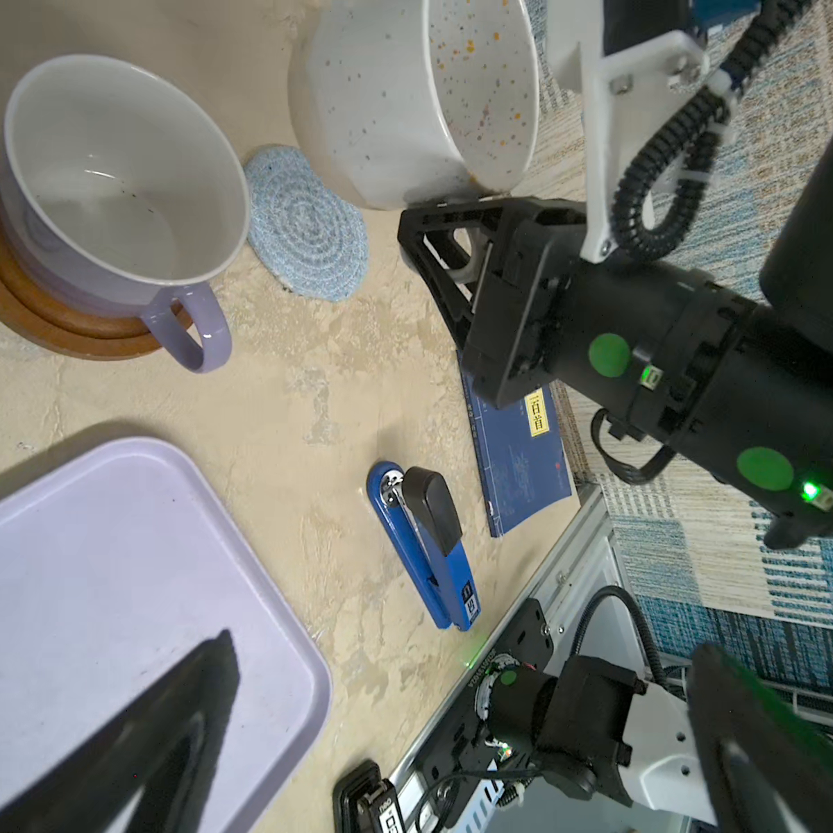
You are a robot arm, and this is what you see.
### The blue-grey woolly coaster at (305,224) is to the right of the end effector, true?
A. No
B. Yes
A

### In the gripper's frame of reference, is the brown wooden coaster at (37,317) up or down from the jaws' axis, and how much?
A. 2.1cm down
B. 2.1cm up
B

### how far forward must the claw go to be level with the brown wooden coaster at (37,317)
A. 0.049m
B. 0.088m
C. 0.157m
C

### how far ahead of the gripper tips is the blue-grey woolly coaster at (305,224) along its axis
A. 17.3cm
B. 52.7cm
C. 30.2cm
C

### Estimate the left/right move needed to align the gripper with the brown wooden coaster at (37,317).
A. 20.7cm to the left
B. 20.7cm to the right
A

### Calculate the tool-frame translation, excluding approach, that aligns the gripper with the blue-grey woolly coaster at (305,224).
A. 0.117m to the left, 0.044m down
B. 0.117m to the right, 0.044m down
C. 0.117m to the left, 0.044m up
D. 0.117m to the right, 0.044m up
C

